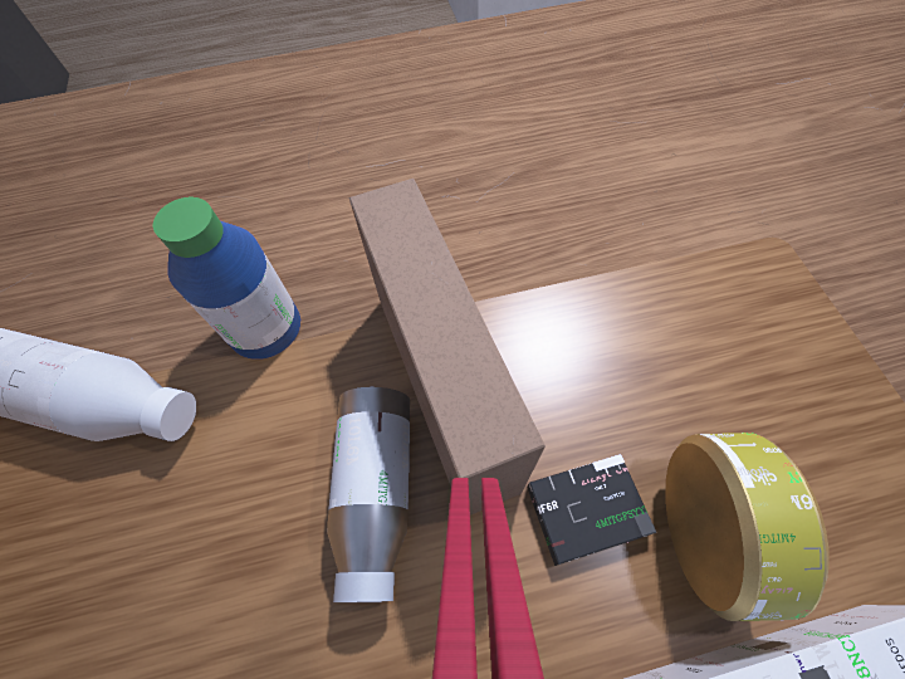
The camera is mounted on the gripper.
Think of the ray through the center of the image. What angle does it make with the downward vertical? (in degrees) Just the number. 28
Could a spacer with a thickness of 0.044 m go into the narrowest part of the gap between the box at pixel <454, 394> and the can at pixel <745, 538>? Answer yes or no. yes
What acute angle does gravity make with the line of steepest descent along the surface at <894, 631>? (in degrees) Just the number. 89
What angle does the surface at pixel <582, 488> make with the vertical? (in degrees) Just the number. 90
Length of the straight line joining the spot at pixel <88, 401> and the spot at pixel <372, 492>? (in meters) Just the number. 0.172
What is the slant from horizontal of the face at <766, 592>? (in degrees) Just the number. 48
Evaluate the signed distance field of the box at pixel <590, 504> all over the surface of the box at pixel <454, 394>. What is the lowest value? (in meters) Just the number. 0.005
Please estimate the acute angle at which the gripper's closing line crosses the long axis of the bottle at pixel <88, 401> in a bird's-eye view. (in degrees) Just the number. 14
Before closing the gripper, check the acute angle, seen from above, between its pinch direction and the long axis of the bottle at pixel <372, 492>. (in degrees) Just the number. 89
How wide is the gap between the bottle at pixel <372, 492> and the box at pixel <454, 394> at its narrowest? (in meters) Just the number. 0.005
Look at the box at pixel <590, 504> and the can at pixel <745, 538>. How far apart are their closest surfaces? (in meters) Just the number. 0.011
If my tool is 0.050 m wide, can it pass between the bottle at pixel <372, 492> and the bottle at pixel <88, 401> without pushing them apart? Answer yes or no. yes
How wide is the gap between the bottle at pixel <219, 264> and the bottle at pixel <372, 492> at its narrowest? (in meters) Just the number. 0.068
